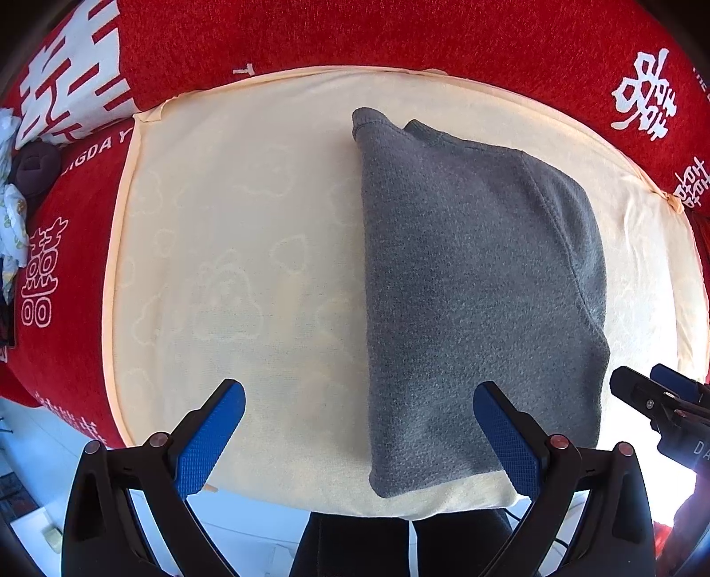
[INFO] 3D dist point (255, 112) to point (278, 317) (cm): 24.7
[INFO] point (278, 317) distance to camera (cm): 22.5
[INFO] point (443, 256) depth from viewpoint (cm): 16.4
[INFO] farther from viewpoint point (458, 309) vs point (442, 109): point (442, 109)
